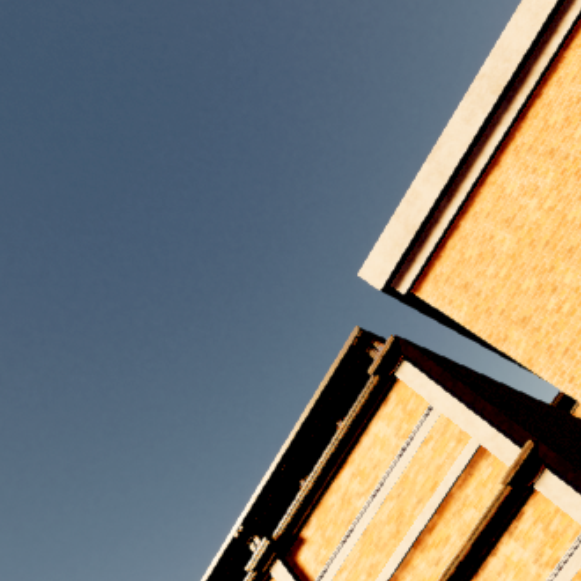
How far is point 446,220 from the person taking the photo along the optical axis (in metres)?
8.99

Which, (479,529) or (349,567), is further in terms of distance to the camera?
(349,567)

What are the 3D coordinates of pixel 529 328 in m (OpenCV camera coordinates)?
(3.38, 0.52, 7.49)

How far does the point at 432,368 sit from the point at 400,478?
1802 millimetres

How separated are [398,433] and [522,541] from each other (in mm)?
2481

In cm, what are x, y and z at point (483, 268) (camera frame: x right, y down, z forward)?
(296, -33, 834)

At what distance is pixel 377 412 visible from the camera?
8.82m

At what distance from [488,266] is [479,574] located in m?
4.45

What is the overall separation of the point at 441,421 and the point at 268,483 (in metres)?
3.36

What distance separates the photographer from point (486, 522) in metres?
6.79

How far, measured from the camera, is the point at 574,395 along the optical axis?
6.73m

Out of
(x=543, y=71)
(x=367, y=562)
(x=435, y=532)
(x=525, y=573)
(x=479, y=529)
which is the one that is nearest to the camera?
(x=525, y=573)

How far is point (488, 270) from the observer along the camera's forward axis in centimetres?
826

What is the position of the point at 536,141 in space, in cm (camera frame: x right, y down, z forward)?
(375, -224, 840)

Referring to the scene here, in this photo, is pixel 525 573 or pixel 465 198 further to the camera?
pixel 465 198

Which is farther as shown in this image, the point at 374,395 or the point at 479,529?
the point at 374,395

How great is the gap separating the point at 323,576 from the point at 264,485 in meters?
1.83

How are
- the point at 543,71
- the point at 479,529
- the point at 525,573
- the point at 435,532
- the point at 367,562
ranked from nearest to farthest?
the point at 525,573
the point at 479,529
the point at 435,532
the point at 367,562
the point at 543,71

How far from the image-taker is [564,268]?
741 cm

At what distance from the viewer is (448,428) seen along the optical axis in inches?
308

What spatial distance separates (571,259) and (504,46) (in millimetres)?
3800

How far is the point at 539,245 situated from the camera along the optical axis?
307 inches

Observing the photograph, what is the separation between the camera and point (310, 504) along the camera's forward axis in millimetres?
9128
